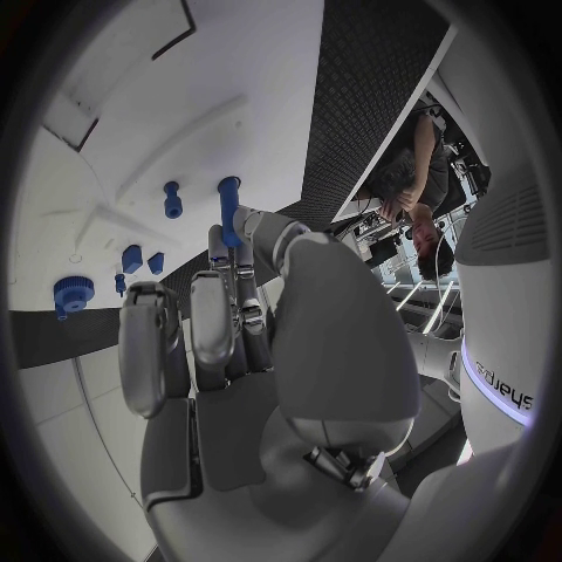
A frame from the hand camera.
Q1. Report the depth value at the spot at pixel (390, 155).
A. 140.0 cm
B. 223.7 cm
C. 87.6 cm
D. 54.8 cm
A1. D

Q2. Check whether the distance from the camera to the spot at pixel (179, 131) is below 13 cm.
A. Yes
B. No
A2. A

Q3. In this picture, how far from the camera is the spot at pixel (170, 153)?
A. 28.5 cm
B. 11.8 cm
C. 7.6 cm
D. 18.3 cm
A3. C

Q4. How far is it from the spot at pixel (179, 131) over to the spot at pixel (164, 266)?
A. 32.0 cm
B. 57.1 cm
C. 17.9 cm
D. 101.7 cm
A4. C

